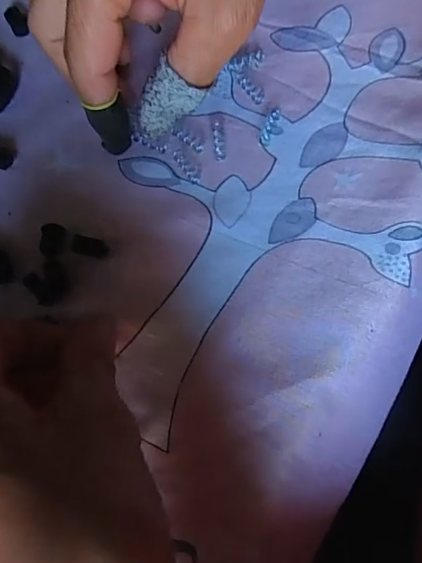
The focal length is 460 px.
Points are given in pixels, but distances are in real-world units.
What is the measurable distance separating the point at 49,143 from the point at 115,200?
0.048m

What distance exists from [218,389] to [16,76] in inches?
7.66

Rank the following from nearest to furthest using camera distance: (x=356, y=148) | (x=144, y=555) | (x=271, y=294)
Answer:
(x=144, y=555) < (x=271, y=294) < (x=356, y=148)

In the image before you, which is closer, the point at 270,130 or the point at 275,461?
the point at 275,461

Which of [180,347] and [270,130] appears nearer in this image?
[180,347]

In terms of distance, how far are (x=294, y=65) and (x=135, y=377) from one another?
18.0 cm

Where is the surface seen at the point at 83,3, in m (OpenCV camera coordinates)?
(-0.047, -0.101, 0.176)

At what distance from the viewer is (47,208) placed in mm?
223

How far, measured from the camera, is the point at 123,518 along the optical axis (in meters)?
0.110

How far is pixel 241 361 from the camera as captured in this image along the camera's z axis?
19.5 cm

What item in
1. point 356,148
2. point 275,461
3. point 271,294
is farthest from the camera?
point 356,148

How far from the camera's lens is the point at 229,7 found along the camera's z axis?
182mm

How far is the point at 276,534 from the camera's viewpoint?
0.578 ft

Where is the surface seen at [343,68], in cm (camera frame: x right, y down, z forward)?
(6.8, -10.9, 25.1)

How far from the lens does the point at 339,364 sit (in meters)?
0.195

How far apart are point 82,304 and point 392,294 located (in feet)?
0.453

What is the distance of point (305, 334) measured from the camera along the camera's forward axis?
20.0cm

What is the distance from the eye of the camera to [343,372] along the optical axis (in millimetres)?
196

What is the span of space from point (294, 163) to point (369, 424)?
0.421ft

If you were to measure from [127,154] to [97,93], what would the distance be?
0.122 feet

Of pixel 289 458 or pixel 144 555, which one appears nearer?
pixel 144 555

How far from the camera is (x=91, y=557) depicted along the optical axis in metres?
0.101

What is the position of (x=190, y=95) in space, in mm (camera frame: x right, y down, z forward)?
(-9, -78, 204)
